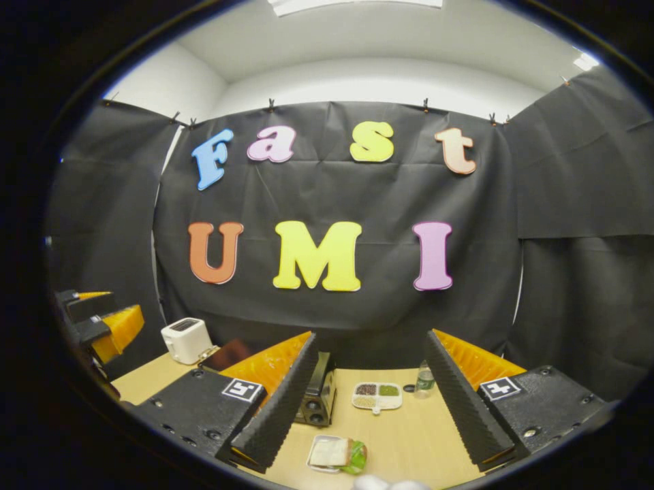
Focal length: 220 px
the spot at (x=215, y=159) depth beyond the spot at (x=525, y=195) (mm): 273
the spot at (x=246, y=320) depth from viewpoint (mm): 881
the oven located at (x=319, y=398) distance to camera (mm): 384
